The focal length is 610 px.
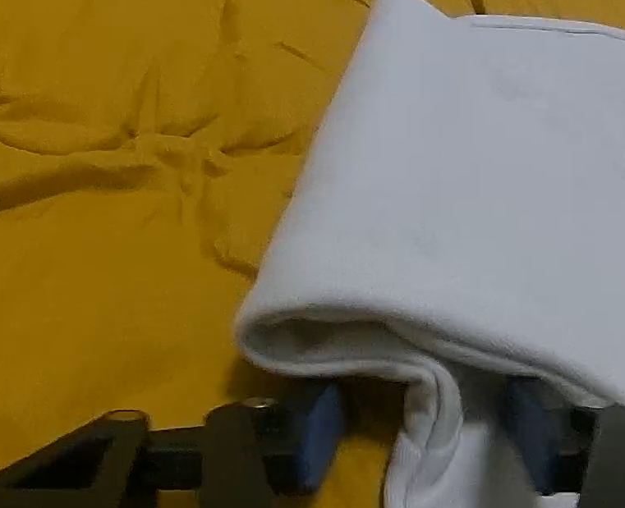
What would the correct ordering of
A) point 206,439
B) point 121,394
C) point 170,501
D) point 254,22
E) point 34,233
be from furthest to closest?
point 254,22, point 34,233, point 121,394, point 170,501, point 206,439

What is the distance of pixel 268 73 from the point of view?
23.4 centimetres

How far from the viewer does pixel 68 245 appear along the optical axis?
174mm

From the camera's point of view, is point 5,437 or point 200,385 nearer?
point 5,437

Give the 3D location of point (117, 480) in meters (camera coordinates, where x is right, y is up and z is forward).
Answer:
(-0.029, -0.032, 0.080)

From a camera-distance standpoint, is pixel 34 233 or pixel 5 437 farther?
pixel 34 233

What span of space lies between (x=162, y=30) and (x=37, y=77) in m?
0.057

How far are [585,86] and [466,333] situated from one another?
0.194 metres

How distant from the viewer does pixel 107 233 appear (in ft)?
0.588

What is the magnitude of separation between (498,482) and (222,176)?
0.128m

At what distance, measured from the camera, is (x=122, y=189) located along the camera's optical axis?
0.191 metres

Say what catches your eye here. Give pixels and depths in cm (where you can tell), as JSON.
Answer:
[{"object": "rumpled mustard-yellow duvet", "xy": [112, 30], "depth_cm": 23.2}, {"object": "white T-shirt", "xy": [572, 194]}]

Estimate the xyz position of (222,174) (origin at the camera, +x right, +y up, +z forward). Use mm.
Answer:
(-30, 26, 201)

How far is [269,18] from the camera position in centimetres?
25.5

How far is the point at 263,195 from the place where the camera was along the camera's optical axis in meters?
0.198

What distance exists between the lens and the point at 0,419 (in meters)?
0.135

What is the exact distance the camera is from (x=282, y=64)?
23.9cm

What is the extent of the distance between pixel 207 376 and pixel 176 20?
0.159 metres
